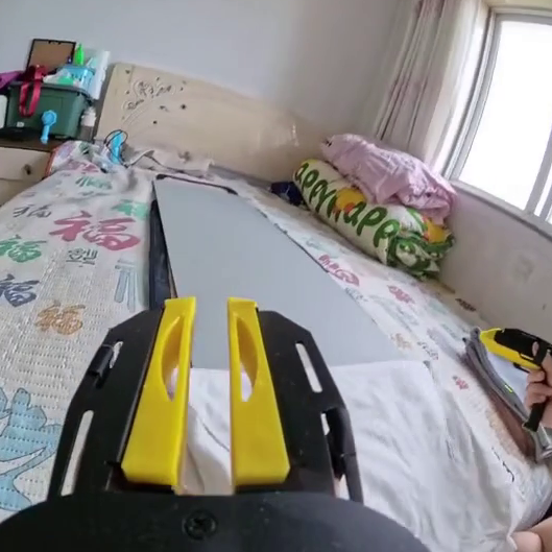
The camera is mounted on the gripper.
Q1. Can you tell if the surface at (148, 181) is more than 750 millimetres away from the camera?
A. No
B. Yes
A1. B

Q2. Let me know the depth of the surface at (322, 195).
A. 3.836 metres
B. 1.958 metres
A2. B

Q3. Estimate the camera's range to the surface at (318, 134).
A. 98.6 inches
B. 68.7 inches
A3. A

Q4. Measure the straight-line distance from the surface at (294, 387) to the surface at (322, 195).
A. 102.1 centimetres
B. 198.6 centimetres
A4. B

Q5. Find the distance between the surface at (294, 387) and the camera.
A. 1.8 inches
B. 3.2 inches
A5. B

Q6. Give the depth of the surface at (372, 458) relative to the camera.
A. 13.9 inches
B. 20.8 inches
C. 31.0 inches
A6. A

